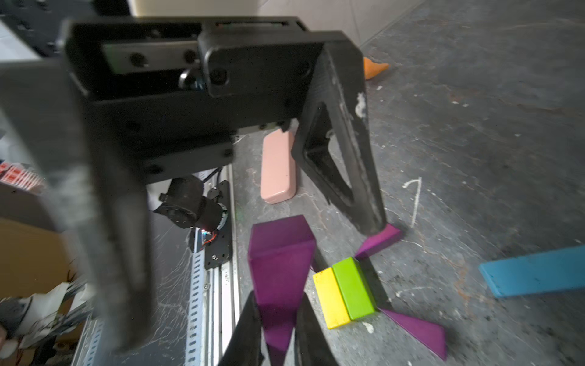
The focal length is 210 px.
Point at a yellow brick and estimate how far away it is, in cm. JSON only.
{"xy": [336, 314], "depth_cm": 24.2}
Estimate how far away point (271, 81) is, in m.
0.090
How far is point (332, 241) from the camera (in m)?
0.315
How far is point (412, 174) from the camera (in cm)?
29.5
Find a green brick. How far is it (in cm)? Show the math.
Pixel: (356, 294)
Edges: (341, 293), (366, 283)
Apparent size = √((366 − 341)² + (293 − 283)²) = 27 px
Real size ≈ 3.2 cm
Distance from the camera = focal length × real size ÷ apparent size = 210 × 3.2 ÷ 27 = 24.9 cm
